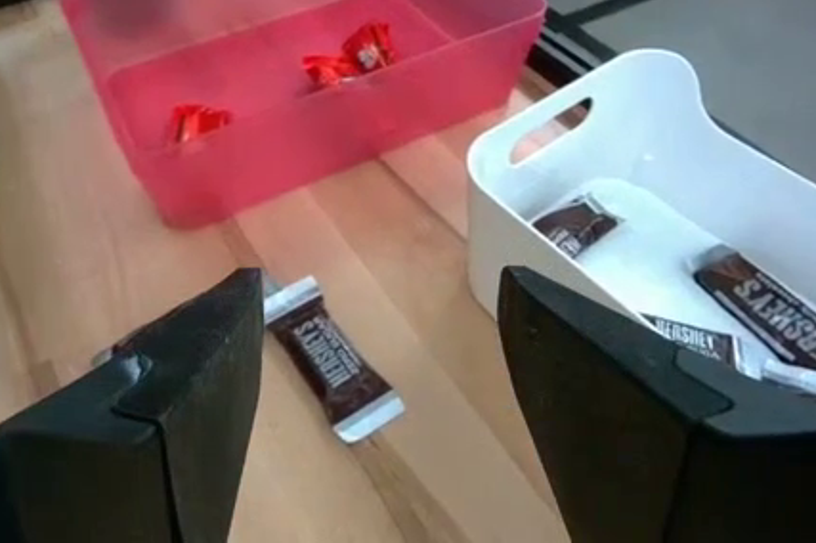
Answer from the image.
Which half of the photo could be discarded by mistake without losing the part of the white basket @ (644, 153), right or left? left
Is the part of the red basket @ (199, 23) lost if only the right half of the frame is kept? yes
